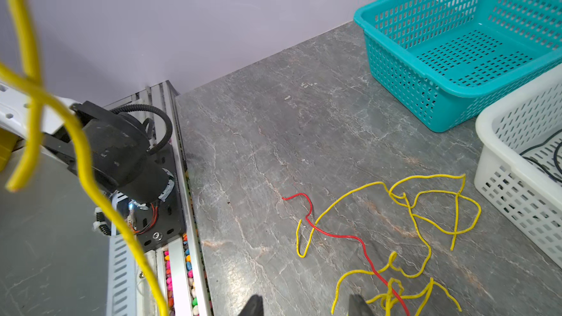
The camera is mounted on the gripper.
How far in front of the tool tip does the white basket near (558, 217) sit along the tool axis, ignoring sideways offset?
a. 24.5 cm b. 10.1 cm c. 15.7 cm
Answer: b
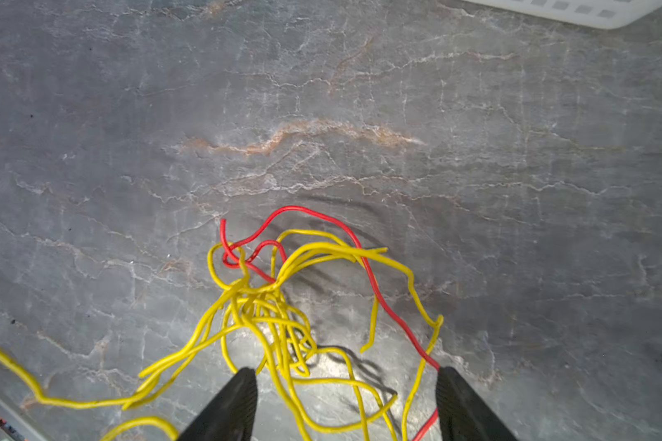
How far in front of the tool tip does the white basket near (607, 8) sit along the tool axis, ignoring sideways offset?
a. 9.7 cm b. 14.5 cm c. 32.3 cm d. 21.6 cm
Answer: a
